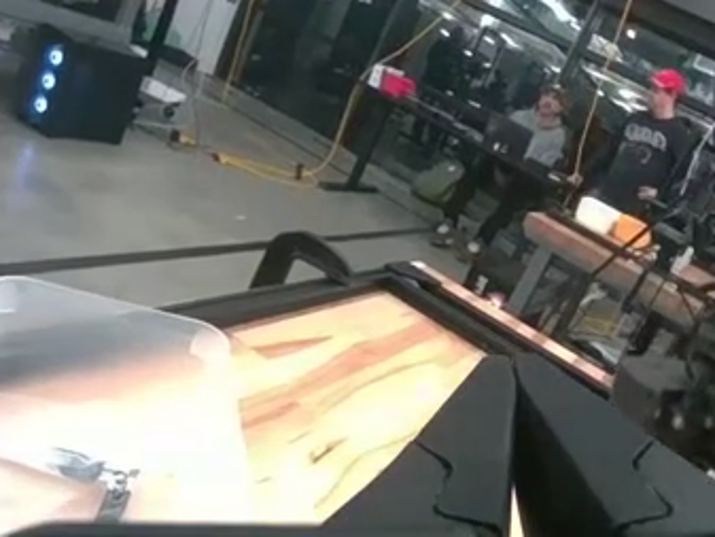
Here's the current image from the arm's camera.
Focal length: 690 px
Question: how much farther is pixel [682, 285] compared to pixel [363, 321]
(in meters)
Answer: About 1.23 m.

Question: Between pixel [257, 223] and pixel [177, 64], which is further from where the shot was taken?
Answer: Pixel [177, 64].

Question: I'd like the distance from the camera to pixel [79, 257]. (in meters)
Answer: About 2.65 m.

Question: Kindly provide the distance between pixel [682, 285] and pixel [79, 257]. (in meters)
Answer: About 2.09 m.

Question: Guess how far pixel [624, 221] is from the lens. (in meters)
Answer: About 2.26 m.

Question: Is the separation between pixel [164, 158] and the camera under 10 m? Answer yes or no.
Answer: Yes.

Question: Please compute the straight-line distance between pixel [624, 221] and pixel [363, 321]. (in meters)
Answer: About 1.80 m.

